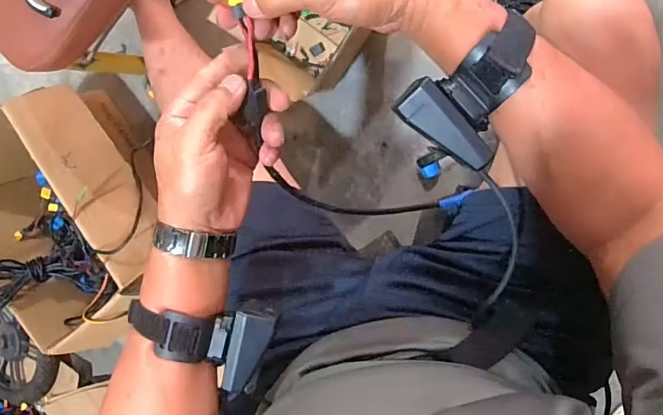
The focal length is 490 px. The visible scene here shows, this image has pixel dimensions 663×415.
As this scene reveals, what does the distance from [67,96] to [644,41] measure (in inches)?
33.66

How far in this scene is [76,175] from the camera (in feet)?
2.36

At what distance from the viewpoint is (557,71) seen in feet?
0.88

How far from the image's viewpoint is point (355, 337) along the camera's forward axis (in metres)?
0.41

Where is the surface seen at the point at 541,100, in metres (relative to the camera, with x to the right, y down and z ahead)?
(0.128, -0.061, 0.272)

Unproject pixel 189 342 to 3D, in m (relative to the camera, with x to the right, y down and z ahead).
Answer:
(-0.098, 0.097, 0.330)

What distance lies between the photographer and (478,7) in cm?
26.8

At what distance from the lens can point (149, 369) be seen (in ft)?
1.06

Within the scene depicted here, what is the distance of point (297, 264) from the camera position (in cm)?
54.0

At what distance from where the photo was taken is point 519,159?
0.31 meters

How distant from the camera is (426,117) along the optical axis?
0.31 m

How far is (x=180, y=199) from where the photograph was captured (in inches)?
12.53

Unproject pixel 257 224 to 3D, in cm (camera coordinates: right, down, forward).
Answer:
(-8.6, 2.0, 57.0)
